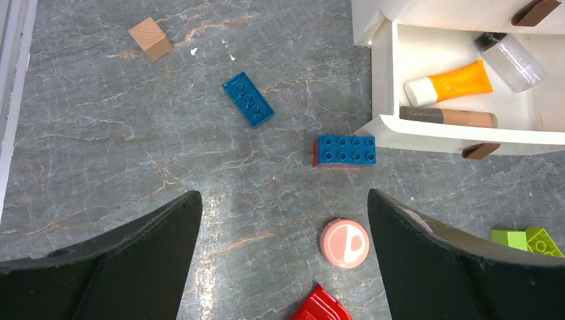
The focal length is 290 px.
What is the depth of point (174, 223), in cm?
11.1
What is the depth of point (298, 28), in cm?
37.1
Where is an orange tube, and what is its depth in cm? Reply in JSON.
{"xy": [466, 81], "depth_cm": 36.0}
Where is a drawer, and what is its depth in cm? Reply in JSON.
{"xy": [416, 53], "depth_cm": 37.3}
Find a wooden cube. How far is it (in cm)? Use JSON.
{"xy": [148, 35], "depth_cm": 31.8}
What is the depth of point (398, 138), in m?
0.317
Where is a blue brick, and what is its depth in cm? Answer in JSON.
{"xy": [256, 109], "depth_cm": 34.9}
